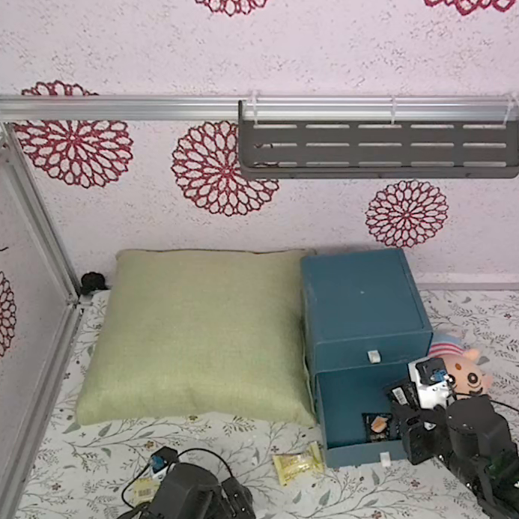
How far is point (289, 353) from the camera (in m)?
1.001
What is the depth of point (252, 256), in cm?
117.2
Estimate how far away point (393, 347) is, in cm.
88.4
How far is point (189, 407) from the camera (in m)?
0.962
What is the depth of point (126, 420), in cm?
102.5
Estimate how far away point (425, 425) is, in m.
0.747
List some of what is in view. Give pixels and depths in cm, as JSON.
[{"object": "green cushion pillow", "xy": [240, 350], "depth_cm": 97.6}]
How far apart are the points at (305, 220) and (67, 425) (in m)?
0.610
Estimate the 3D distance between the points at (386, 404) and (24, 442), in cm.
69.5
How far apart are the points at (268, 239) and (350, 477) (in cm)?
53.3
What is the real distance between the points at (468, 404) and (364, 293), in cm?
32.4
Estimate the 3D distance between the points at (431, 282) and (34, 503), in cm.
91.0
